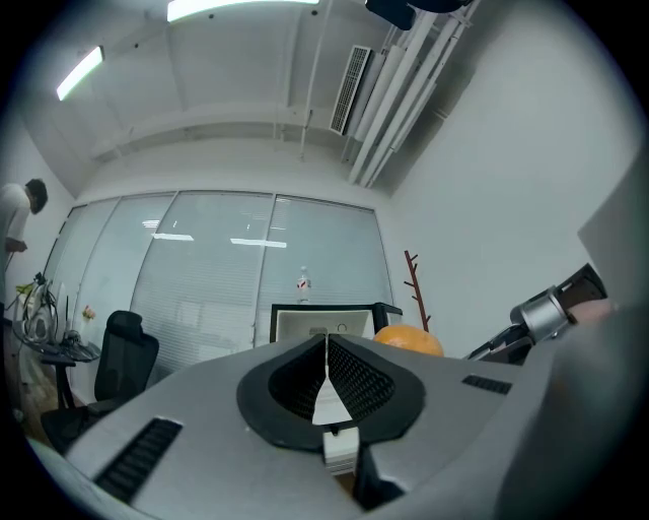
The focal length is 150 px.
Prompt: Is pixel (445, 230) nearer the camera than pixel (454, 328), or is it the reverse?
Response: Pixel (454, 328) is nearer.

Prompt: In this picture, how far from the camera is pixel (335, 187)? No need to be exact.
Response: About 1.6 m.

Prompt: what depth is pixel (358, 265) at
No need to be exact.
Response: Around 1.3 m.

